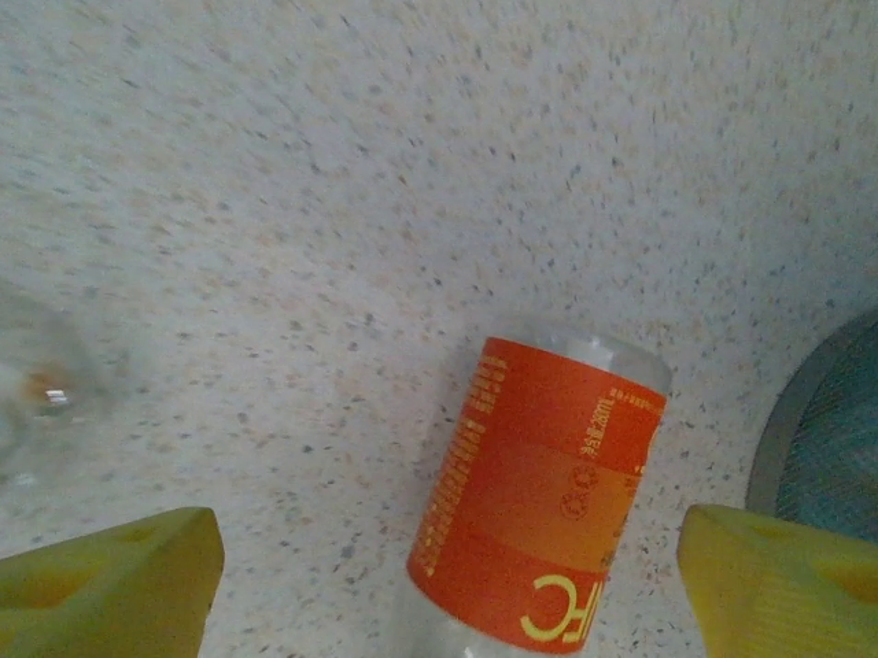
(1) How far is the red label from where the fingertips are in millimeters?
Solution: ~53 mm
